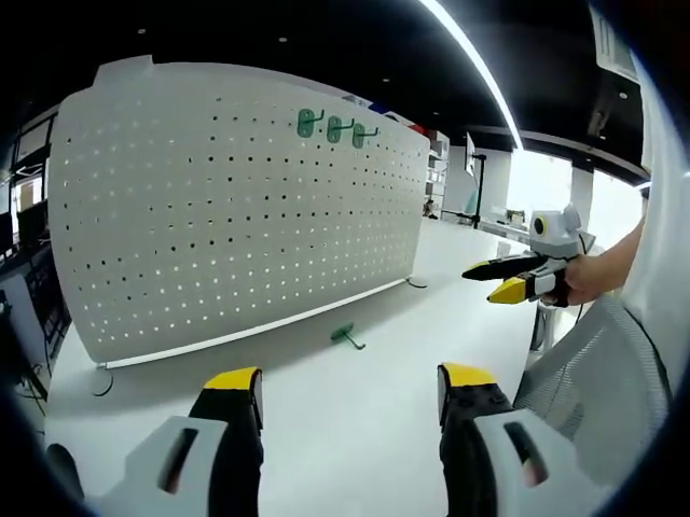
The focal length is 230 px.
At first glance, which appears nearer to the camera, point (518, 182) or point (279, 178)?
point (279, 178)

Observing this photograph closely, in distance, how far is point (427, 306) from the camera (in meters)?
0.464

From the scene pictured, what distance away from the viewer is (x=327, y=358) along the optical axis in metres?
0.301

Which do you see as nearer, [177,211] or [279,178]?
[177,211]

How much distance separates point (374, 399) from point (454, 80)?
155.27 inches

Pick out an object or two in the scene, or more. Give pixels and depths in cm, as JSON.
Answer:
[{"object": "table", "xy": [356, 431], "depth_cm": 19.2}, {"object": "white pegboard mounting plate", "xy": [226, 205], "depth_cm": 24.8}, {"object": "loose green hook", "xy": [345, 336], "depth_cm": 35.1}]

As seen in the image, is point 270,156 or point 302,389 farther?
point 270,156

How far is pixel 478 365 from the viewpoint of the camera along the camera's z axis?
288 millimetres

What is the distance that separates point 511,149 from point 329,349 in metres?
6.388

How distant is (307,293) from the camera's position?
15.01 inches

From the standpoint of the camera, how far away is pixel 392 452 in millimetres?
165

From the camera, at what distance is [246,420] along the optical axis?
63mm

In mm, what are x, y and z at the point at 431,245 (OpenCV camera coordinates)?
(390, -84, 1010)

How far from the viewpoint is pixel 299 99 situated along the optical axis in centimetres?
25.4

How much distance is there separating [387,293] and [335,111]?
0.388 m

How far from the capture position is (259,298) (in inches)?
12.58

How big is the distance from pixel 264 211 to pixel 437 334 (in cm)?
34.3

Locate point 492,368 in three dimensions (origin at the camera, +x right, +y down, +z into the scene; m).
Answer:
(0.226, 0.166, 0.277)
